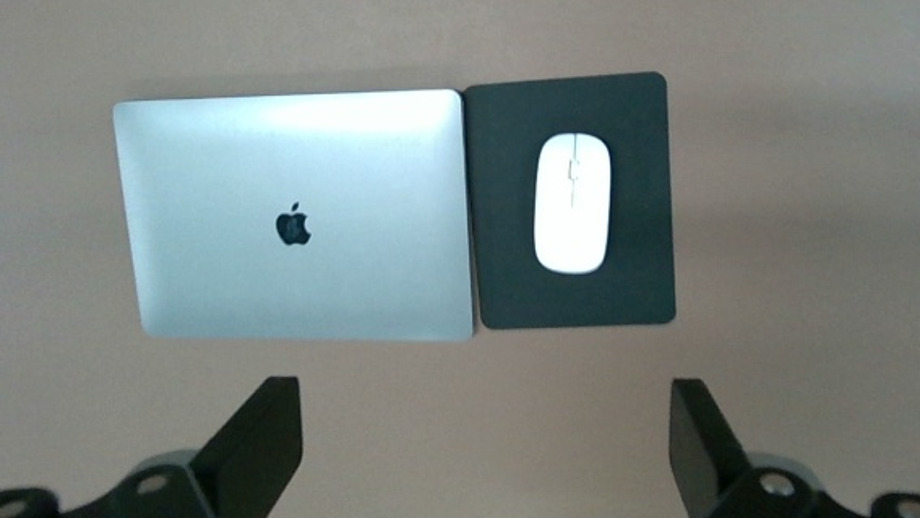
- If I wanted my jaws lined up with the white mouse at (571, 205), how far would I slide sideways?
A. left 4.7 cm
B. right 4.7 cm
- B
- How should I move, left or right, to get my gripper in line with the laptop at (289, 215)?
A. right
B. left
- B
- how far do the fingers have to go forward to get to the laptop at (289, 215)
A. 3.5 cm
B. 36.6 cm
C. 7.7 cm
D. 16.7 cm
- B
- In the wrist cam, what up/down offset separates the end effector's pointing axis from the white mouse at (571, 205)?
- Up 0.7 cm.
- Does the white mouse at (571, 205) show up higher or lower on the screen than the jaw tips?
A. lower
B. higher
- B
